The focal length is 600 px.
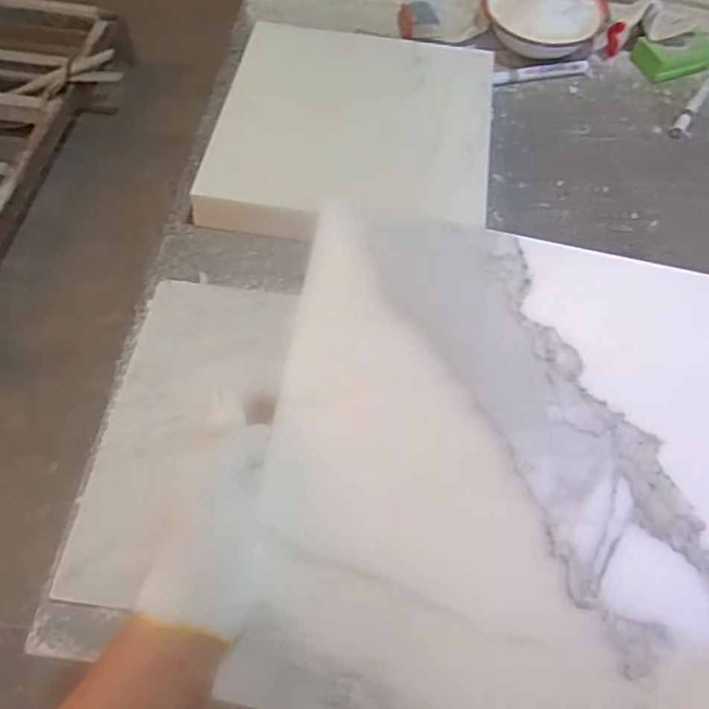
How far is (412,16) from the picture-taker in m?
0.810

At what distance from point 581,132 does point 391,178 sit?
0.288 metres

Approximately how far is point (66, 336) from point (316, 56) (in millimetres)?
1118

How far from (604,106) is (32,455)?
51.96 inches

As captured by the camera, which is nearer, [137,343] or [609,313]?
[609,313]

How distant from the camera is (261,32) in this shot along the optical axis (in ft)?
2.388

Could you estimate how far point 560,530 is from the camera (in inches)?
13.49

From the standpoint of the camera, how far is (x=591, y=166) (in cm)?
71.9

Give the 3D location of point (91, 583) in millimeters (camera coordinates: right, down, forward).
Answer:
(-205, 179, 467)

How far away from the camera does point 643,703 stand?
337 mm

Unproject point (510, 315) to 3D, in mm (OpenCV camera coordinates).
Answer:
(91, -23, 347)

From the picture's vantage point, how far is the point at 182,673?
293mm

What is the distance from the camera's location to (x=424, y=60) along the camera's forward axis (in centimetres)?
72.1

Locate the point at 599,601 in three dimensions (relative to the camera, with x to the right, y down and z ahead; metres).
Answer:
(0.140, 0.141, 0.340)

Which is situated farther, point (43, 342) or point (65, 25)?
point (65, 25)

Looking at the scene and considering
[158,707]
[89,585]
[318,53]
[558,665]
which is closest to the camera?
[158,707]

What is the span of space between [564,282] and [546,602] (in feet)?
0.601

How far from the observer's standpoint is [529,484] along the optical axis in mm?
345

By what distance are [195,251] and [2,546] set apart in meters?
0.984

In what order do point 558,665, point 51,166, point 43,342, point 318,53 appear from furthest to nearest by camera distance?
point 51,166, point 43,342, point 318,53, point 558,665

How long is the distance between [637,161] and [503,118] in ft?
0.561

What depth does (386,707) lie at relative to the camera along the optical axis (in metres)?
0.345

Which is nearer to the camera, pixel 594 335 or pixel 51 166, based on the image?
pixel 594 335
